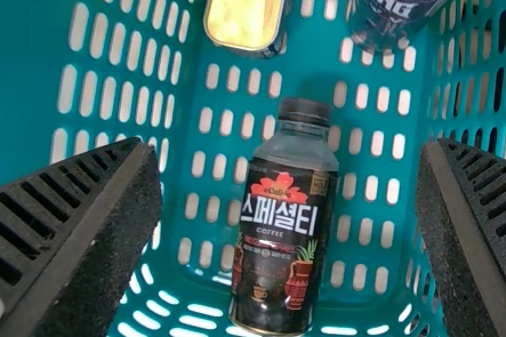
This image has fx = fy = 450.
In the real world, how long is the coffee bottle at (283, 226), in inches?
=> 6.4 in
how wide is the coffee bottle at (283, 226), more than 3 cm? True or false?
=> True
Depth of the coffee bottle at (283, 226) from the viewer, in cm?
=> 29.9 cm
